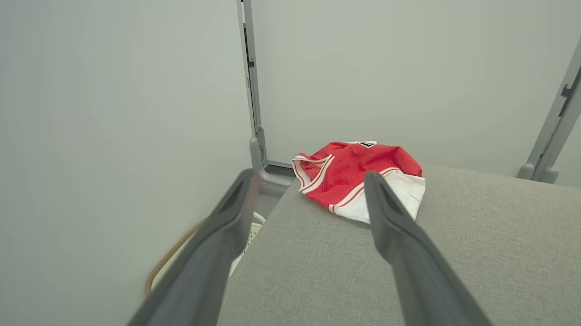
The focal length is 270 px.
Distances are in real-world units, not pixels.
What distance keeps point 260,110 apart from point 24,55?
775 millimetres

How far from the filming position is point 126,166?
1.683ft

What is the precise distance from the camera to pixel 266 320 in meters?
0.31

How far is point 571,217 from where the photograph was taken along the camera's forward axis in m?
0.40

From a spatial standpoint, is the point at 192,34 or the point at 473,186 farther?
the point at 192,34

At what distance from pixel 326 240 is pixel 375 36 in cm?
68.0

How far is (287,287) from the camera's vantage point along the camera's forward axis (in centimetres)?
34.4

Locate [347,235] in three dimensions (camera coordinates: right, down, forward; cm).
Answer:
(8.8, 11.2, 40.5)

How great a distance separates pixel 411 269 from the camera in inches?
2.60

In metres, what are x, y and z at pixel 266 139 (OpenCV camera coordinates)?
(-0.099, -0.102, 1.132)

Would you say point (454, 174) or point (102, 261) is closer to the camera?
point (102, 261)

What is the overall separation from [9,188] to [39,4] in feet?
0.81

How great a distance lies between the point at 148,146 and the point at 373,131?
71.3 centimetres

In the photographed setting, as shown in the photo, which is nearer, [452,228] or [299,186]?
[452,228]

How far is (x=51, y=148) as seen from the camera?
1.268 feet

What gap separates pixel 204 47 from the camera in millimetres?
667

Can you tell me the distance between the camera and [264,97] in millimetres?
1040
